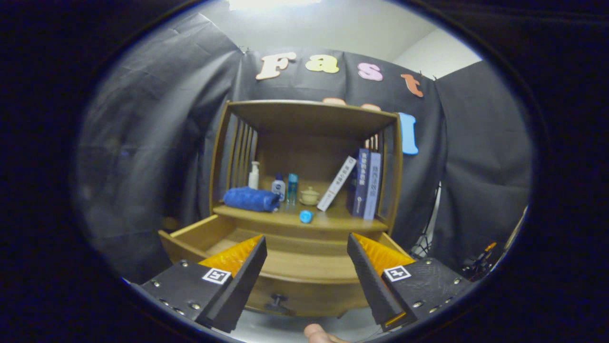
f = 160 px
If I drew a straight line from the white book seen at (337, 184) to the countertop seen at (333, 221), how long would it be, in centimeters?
18.3cm
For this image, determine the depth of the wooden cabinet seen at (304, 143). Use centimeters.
74.2cm
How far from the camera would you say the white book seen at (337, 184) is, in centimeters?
57.2cm
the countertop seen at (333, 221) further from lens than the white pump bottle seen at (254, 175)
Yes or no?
no
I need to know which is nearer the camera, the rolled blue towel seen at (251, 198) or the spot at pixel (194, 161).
the rolled blue towel seen at (251, 198)
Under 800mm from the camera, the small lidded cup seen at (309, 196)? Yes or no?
yes
